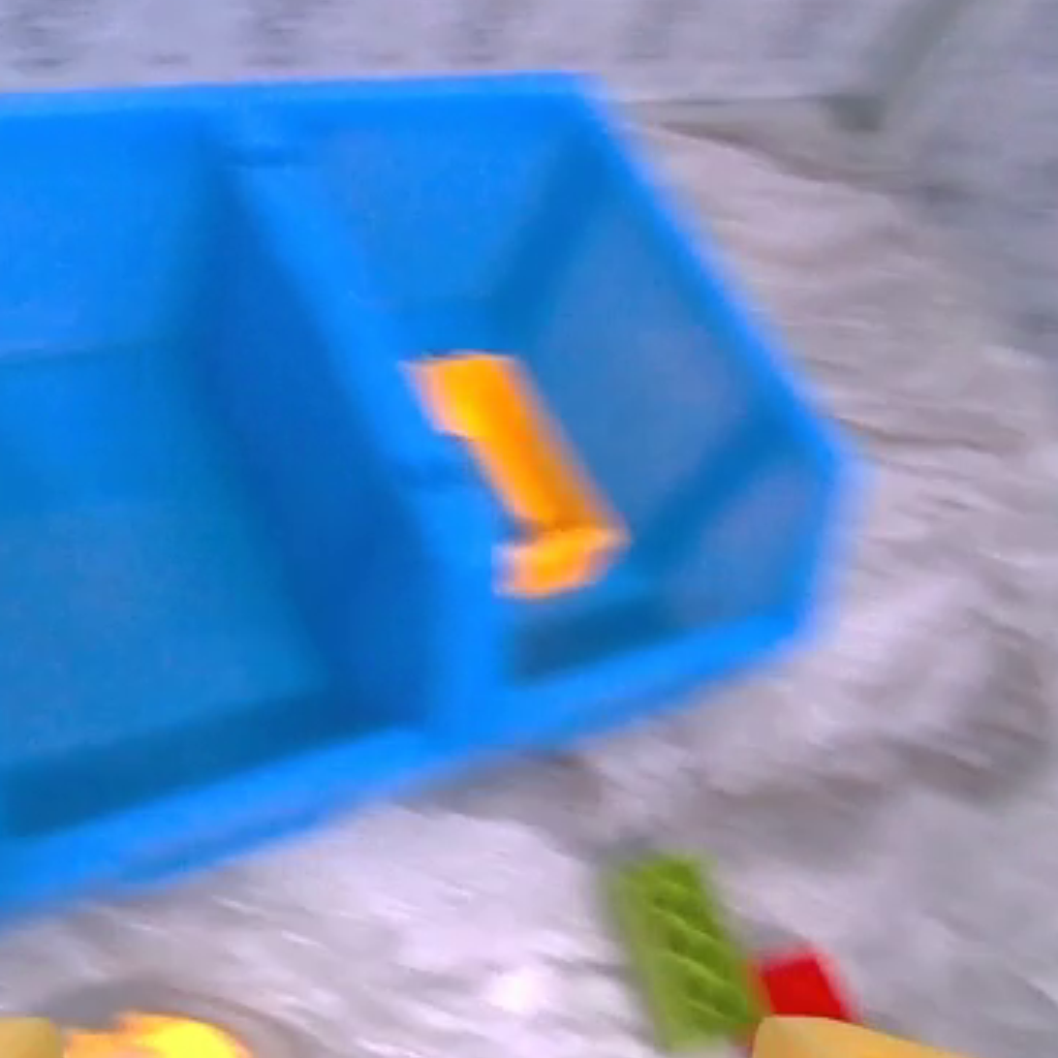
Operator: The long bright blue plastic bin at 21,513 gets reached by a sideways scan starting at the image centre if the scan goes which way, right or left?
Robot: left
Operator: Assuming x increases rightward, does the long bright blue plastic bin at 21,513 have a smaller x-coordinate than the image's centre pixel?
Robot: yes
